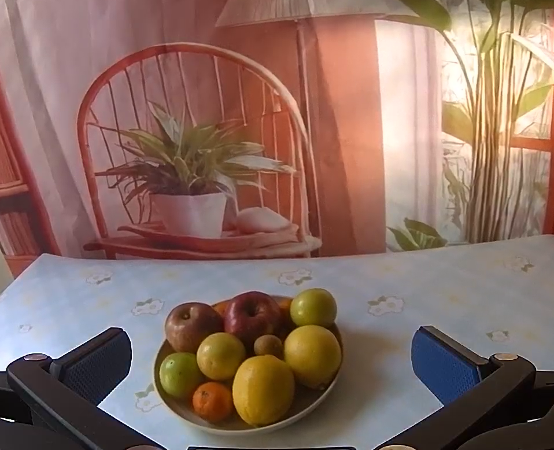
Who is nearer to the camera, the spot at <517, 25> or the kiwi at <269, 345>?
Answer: That's the kiwi at <269, 345>.
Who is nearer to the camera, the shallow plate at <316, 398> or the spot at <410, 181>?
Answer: That's the shallow plate at <316, 398>.
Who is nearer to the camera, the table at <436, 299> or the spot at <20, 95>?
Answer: That's the table at <436, 299>.
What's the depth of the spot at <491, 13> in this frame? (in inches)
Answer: Roughly 19.8 inches.
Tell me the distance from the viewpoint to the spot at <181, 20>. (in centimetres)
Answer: That's 57.0 centimetres.
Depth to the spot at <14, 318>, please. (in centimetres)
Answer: 56.1 centimetres from the camera.
